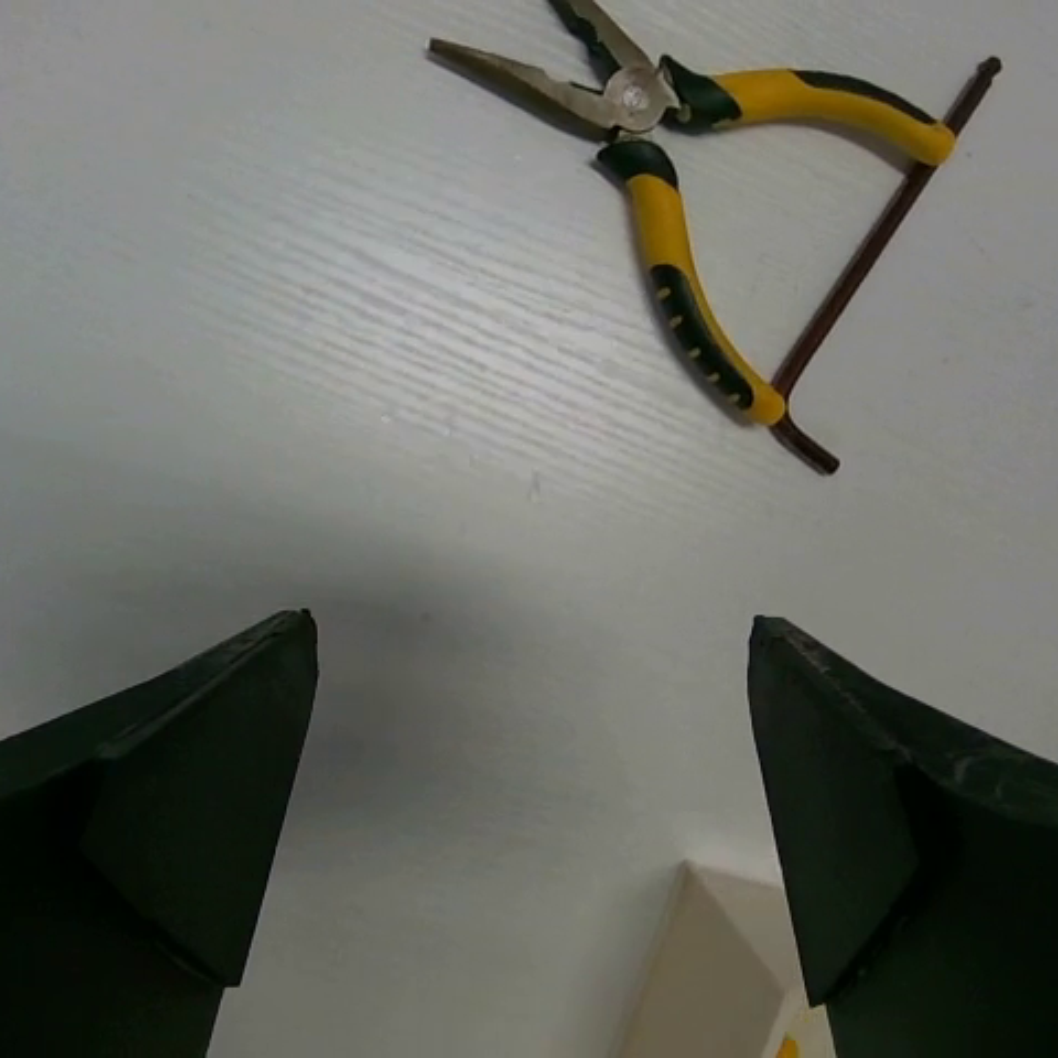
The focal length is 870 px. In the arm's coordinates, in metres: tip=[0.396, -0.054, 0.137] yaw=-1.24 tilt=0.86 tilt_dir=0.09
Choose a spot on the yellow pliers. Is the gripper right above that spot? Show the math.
Yellow pliers: pixel (646, 93)
Going straight down, the gripper lands at: (439, 571)
Error right in the image ≈ 0.059 m
Error up in the image ≈ 0.141 m
Image right, in the arm's axes = (cos(yaw), sin(yaw)) = (cos(-1.24), sin(-1.24)) = (0.325, -0.946)
Image up, in the arm's axes = (-sin(yaw), cos(yaw)) = (0.946, 0.325)
Move = error right * image right + error up * image up = 0.059 * (0.325, -0.946) + 0.141 * (0.946, 0.325) = (0.153, -0.010) m
New position = tip + move = (0.396, -0.054) + (0.153, -0.010) = (0.549, -0.064) m
Length of the move = sqrt(0.153^2 + (-0.010)^2) = 0.153 m
Lined up (within 0.02 m)? 0.153 >= 0.02, so no
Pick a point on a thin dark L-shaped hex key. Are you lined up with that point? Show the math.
Thin dark L-shaped hex key: pixel (964, 109)
Going straight down, the gripper lands at: (439, 571)
Error right in the image ≈ 0.172 m
Error up in the image ≈ 0.151 m
Image right, in the arm's axes = (cos(yaw), sin(yaw)) = (cos(-1.24), sin(-1.24)) = (0.325, -0.946)
Image up, in the arm's axes = (-sin(yaw), cos(yaw)) = (0.946, 0.325)
Move = error right * image right + error up * image up = 0.172 * (0.325, -0.946) + 0.151 * (0.946, 0.325) = (0.199, -0.114) m
New position = tip + move = (0.396, -0.054) + (0.199, -0.114) = (0.595, -0.168) m
Length of the move = sqrt(0.199^2 + (-0.114)^2) = 0.229 m
Lined up (within 0.02 m)? 0.229 >= 0.02, so no
